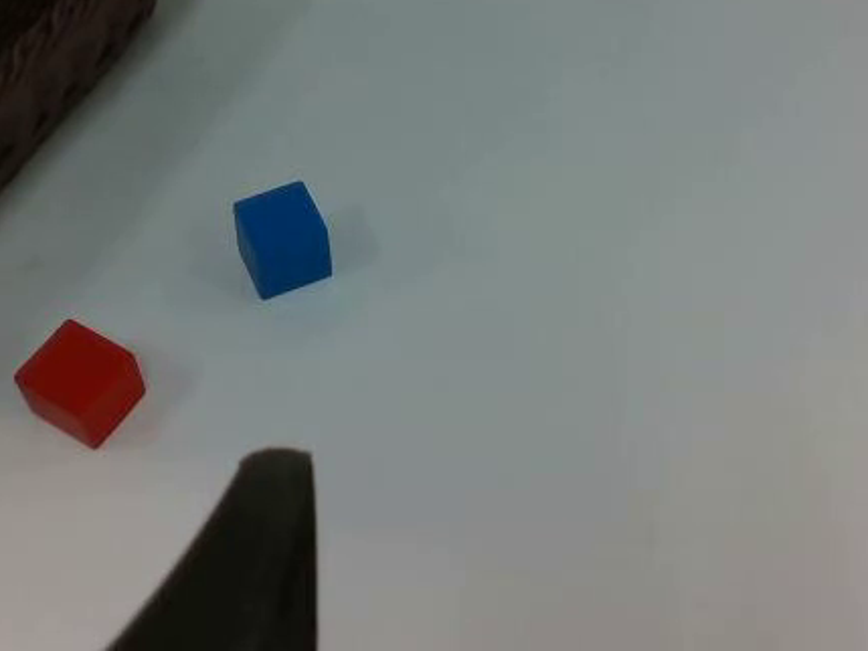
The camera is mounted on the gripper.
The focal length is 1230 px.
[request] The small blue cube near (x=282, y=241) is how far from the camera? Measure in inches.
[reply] ~17.9 in
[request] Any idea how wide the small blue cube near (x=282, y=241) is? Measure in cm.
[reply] ~3.4 cm
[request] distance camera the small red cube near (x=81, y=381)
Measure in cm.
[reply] ~42.2 cm
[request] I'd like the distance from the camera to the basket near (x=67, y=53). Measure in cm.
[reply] ~48.3 cm
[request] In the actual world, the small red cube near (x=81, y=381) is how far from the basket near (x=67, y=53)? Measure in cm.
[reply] ~13.5 cm
